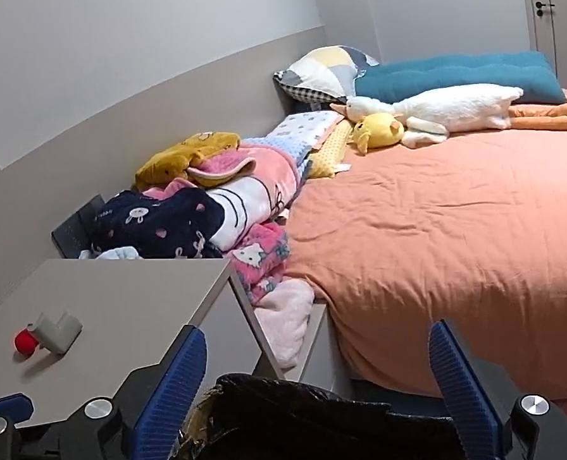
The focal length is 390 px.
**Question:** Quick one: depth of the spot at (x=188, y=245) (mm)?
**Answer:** 695 millimeters

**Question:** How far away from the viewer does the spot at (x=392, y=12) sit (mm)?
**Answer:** 2403 millimeters

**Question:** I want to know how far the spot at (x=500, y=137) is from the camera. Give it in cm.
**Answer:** 125.7 centimeters

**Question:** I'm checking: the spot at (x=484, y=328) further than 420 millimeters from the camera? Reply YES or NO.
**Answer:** YES

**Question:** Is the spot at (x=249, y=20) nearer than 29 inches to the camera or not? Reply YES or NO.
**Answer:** NO

